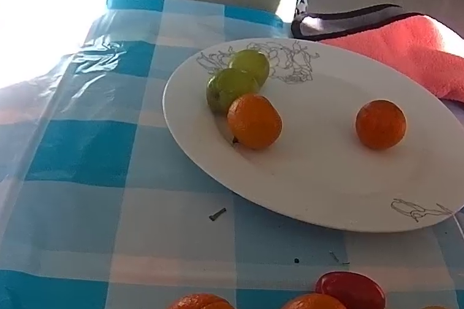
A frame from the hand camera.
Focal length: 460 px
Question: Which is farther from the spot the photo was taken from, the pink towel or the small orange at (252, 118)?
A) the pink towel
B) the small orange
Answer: A) the pink towel

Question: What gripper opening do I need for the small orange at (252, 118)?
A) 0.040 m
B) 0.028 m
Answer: B) 0.028 m

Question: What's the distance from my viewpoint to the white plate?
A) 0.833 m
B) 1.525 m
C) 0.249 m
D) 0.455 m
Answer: C) 0.249 m

